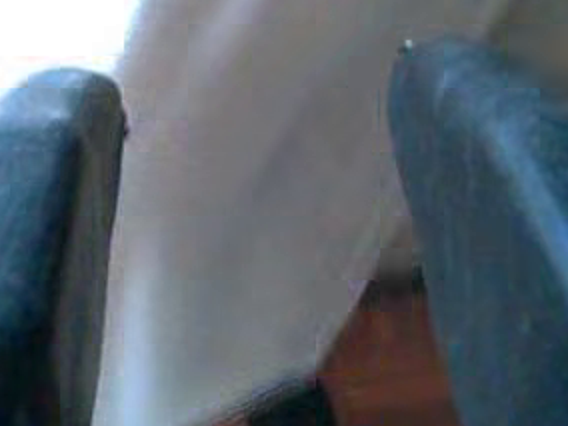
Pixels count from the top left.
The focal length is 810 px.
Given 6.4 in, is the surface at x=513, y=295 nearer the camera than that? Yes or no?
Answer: yes
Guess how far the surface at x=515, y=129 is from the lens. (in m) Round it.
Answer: about 0.07 m
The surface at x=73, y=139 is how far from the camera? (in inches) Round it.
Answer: about 3 in
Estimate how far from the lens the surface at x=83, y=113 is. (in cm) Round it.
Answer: about 8 cm
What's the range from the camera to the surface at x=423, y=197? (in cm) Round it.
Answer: about 9 cm
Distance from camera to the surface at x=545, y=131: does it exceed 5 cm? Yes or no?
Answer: yes
